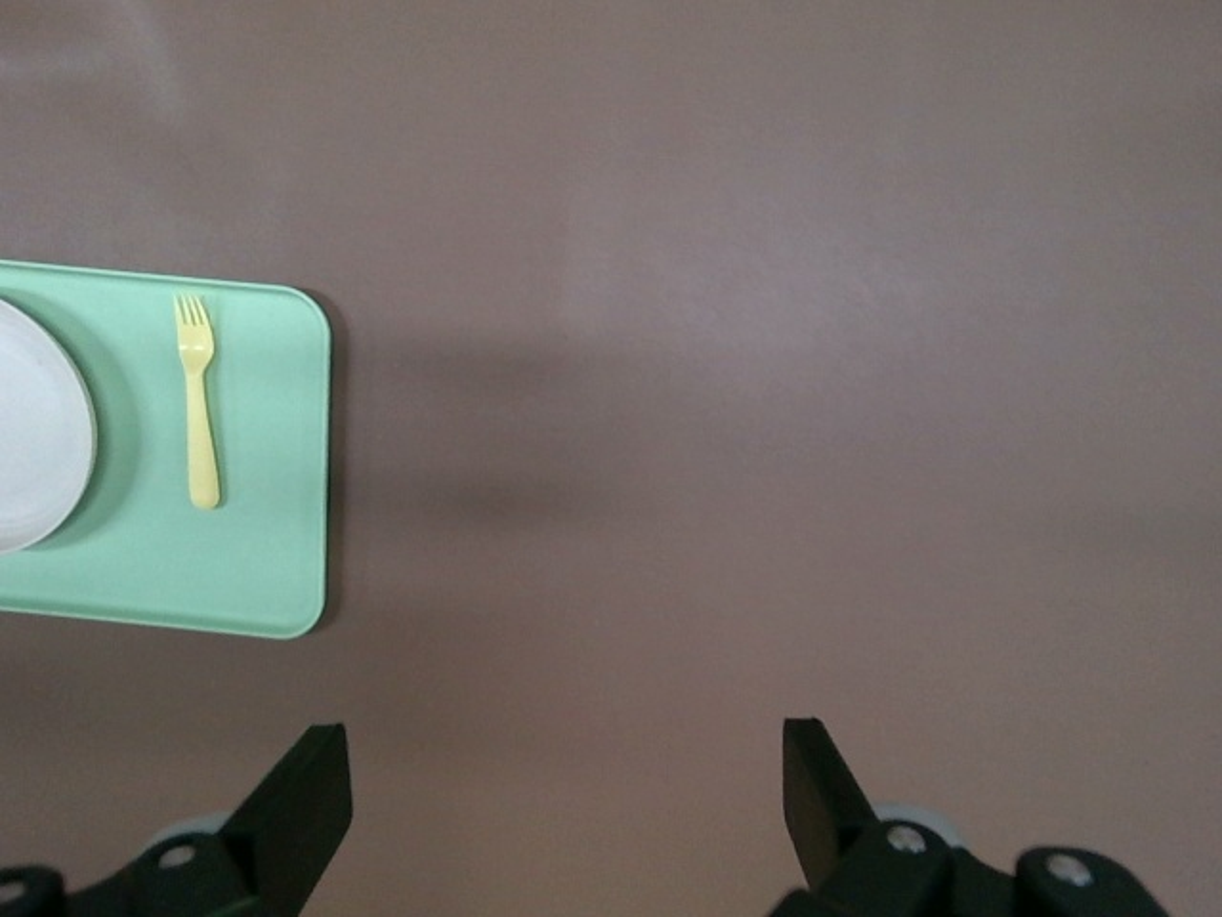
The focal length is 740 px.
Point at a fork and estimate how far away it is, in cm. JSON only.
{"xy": [197, 348], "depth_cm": 53.0}
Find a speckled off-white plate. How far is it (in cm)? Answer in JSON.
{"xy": [48, 434], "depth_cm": 54.8}
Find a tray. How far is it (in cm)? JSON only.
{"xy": [138, 554], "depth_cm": 56.5}
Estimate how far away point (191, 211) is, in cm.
51.8
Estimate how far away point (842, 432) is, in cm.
53.0
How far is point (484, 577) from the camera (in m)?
0.561
